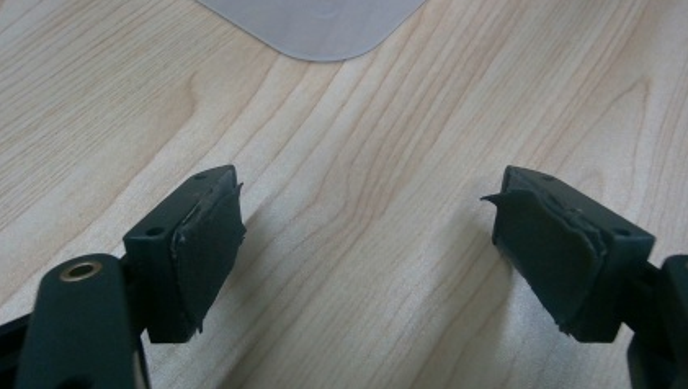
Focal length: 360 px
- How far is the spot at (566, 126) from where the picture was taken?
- Maybe 12.0 cm.
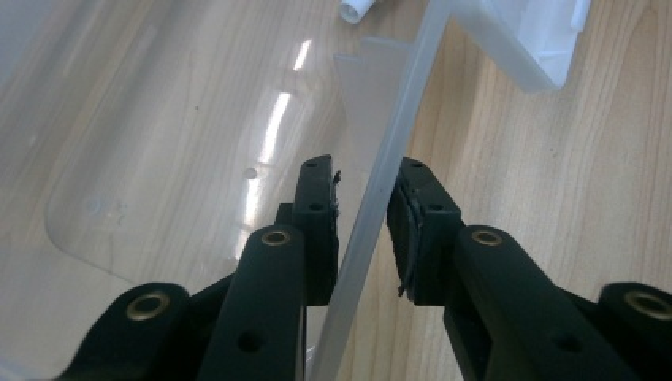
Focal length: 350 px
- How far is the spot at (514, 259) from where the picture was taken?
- Maybe 6.7 cm.
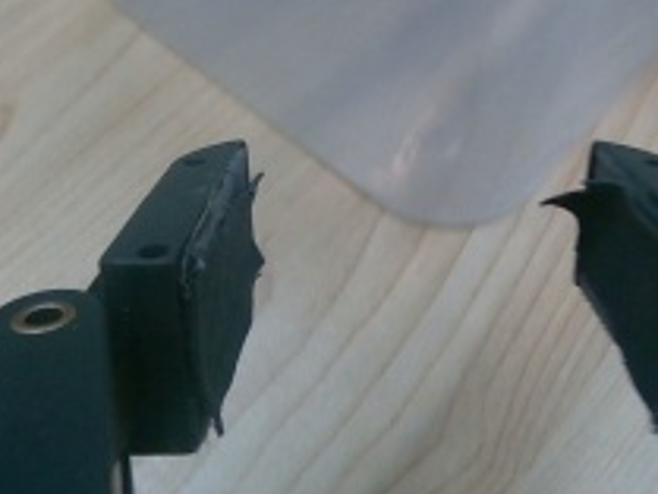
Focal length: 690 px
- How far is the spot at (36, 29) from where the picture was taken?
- Maybe 23.0 cm.
